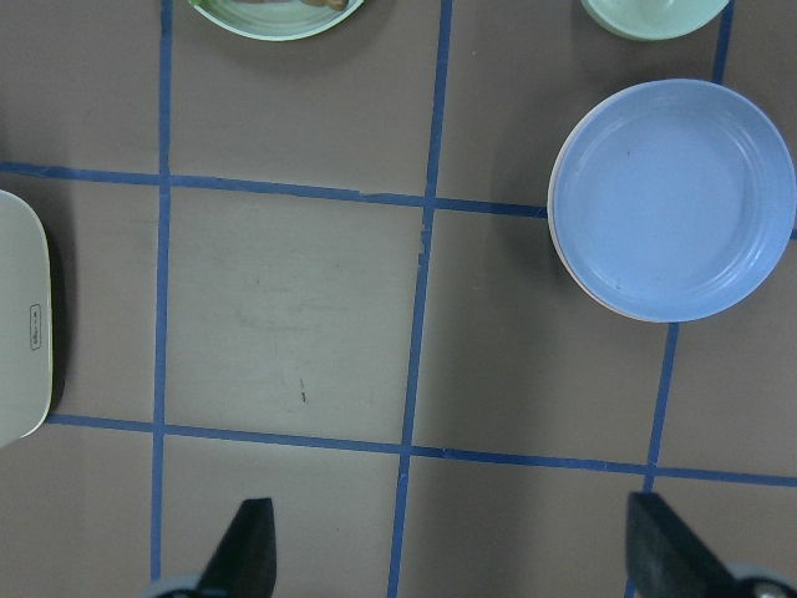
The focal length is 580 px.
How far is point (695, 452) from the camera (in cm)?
56.6
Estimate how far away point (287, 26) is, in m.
0.506
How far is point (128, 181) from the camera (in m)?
0.531
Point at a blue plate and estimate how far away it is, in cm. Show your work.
Pixel: (674, 193)
Edge pixels: (672, 80), (672, 320)
Span in the image = 320 - 80 = 240 px
True span ≈ 20.5 cm
Distance from the camera = focal length × true span / span in the image = 580 × 20.5 / 240 = 49.5 cm
